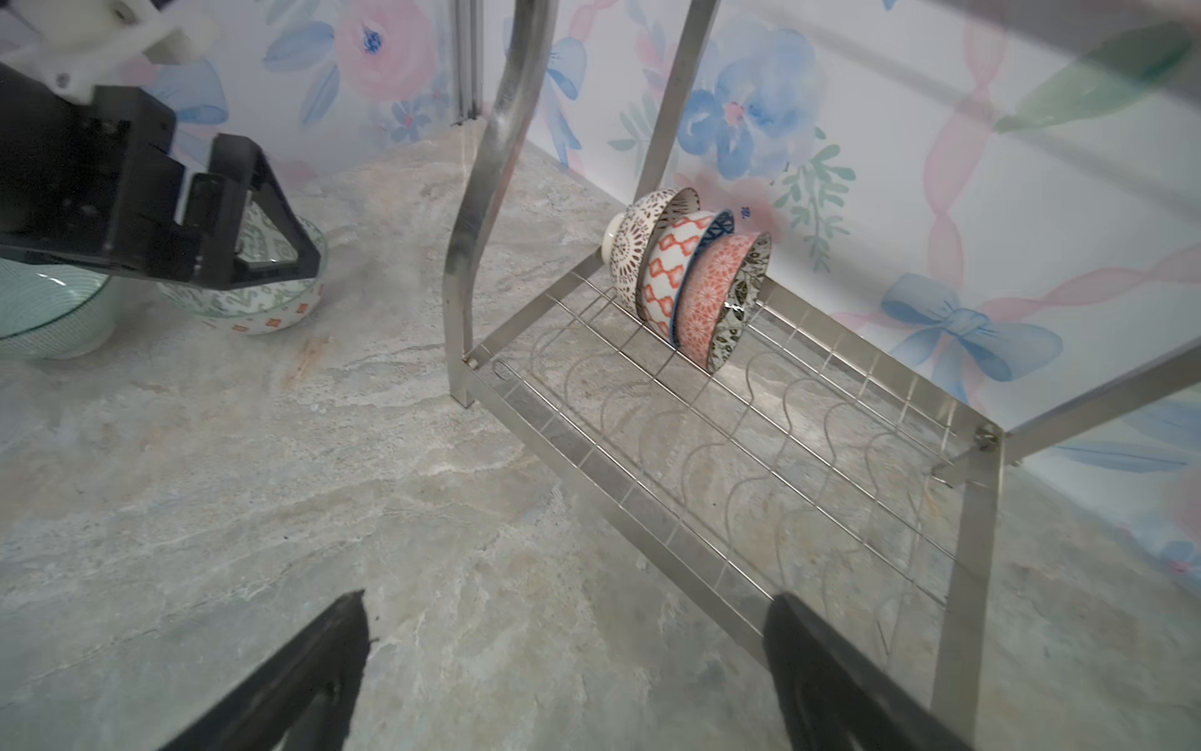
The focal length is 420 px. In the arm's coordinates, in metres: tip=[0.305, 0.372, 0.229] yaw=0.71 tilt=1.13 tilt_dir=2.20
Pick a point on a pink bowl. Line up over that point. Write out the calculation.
Pink bowl: pixel (727, 275)
Spot straight below the gripper: (506, 683)
Offset right in the picture ≈ 0.137 m
Offset up in the picture ≈ 0.229 m
Picture right, in the arm's axes = (cos(yaw), sin(yaw)) = (cos(0.71), sin(0.71)) = (0.758, 0.652)
Picture up, in the arm's axes = (-sin(yaw), cos(yaw)) = (-0.652, 0.758)
Move = offset right × picture right + offset up × picture up = 0.137 × (0.758, 0.652) + 0.229 × (-0.652, 0.758) = (-0.045, 0.263) m
New position = tip + move = (0.305, 0.372) + (-0.045, 0.263) = (0.260, 0.635) m
Length of the move = √((-0.045)² + 0.263²) = 0.267 m
Already lined up (within 0.02 m)? 0.267 ≥ 0.02, so no
